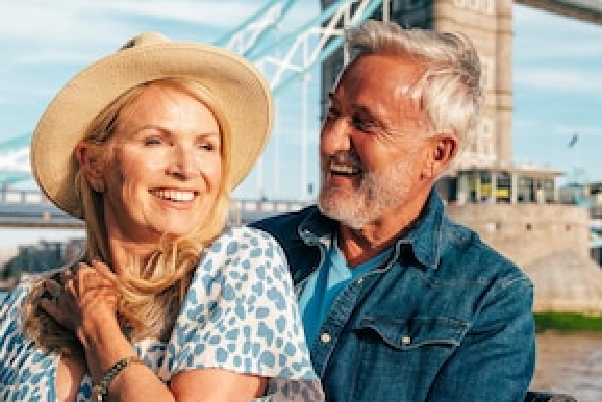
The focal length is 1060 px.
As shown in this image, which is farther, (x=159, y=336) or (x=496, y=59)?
(x=496, y=59)

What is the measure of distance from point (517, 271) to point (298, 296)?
373 mm

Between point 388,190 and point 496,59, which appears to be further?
point 496,59

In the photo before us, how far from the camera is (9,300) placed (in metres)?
1.69

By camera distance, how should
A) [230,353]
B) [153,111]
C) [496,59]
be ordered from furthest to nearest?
[496,59] → [153,111] → [230,353]

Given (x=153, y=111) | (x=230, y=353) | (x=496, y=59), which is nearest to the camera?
(x=230, y=353)

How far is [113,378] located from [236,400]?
163 millimetres

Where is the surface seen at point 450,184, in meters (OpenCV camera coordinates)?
(4.99, -0.55, 35.03)

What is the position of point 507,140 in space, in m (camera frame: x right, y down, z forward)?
(7.11, -2.08, 36.32)

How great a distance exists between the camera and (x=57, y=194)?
6.14 feet

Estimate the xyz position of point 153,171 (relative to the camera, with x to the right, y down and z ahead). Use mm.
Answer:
(-217, -42, 1572)

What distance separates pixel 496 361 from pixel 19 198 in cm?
3040

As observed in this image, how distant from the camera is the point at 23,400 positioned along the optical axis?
1.50m

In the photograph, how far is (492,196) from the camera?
110ft

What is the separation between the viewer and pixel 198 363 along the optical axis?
138cm

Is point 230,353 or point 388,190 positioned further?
point 388,190

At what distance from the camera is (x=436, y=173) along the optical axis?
1.80 metres

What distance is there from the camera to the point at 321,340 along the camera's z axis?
1621mm

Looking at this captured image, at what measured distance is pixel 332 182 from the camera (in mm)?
1767

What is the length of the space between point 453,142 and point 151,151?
51 centimetres

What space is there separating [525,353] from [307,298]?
40 cm

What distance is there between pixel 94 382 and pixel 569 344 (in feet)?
76.8

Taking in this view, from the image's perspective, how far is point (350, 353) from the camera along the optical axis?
1.59 m
